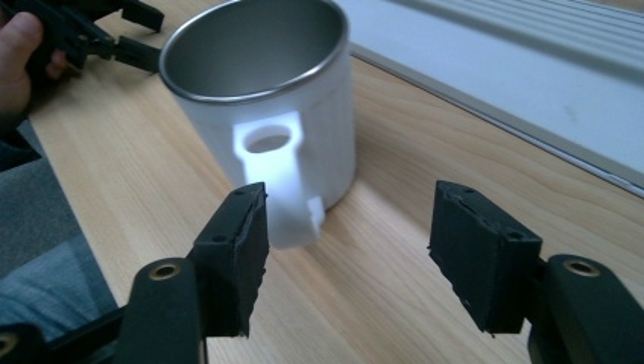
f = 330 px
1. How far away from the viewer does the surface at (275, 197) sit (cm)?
11.9
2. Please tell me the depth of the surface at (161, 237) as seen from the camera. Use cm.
21.2
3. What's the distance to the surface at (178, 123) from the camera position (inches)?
10.9
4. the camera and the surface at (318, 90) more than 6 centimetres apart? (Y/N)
Y
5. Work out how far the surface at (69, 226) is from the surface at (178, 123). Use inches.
41.0
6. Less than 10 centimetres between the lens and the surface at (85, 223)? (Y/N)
N
